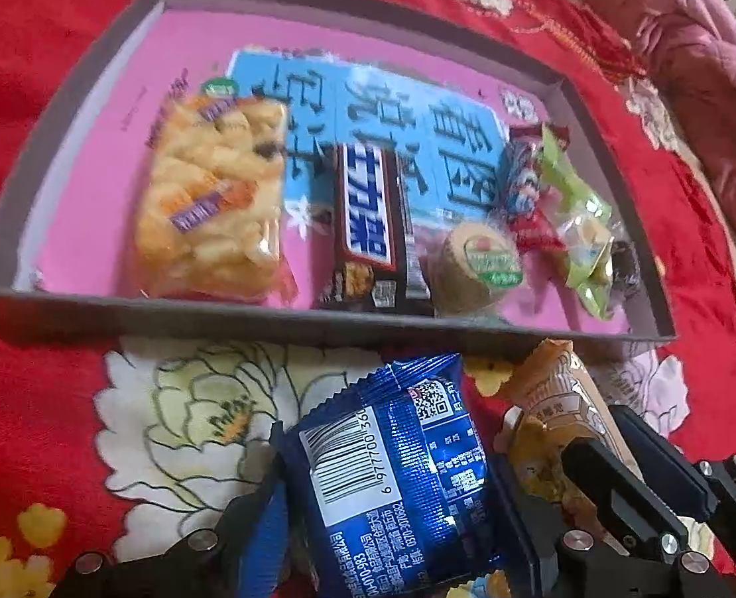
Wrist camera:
Question: How far off is the spot at pixel (95, 490) from whoever took this picture in cm? Return JSON.
Answer: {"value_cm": 9.6}

Question: What is the depth value of the grey box at pixel (331, 325) in cm? Return JSON.
Answer: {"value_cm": 12.0}

Question: Do you think the spot at pixel (189, 430) or the blue packet at pixel (398, 491) is closer to the camera? Return JSON.
Answer: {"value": "blue packet at pixel (398, 491)"}

